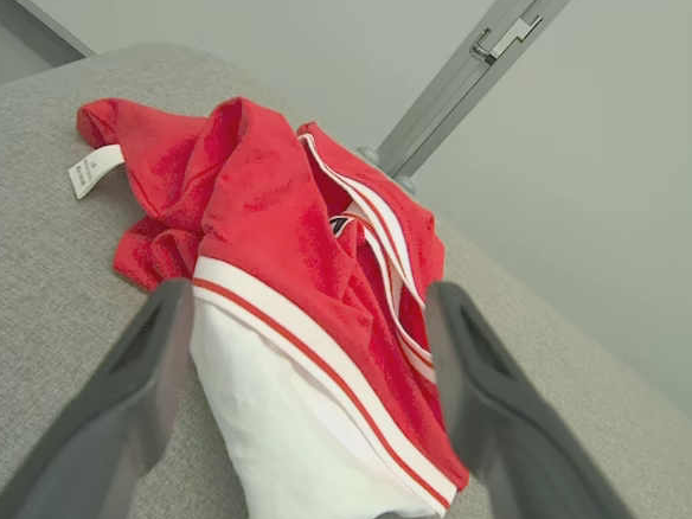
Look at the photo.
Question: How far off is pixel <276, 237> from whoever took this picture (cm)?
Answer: 23.0 centimetres.

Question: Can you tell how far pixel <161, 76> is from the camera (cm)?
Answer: Somewhere near 36.2 centimetres.

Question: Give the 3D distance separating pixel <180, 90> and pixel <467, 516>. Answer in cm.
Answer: Around 29.1 centimetres.

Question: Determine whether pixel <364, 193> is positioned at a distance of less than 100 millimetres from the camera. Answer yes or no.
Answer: no

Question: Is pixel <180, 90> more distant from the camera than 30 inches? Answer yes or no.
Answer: no

